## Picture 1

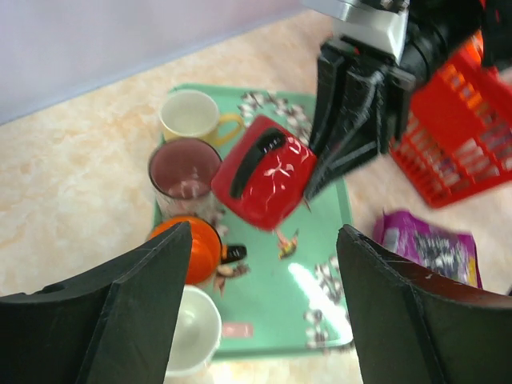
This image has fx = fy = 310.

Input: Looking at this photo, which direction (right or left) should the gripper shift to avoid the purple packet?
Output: left
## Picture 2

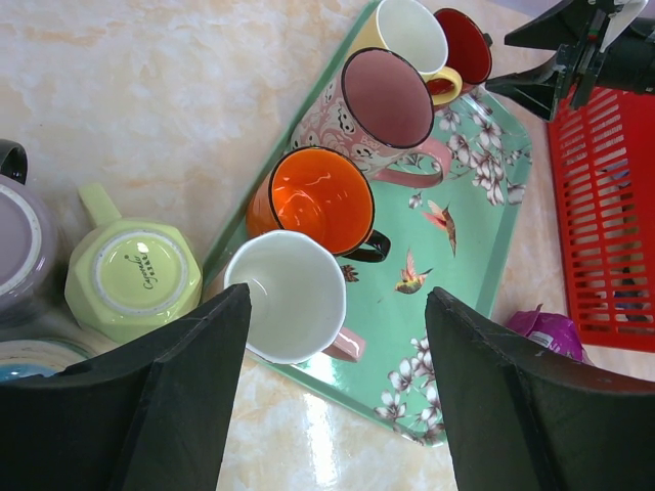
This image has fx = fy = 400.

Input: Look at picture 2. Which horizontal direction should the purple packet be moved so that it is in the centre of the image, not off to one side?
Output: left
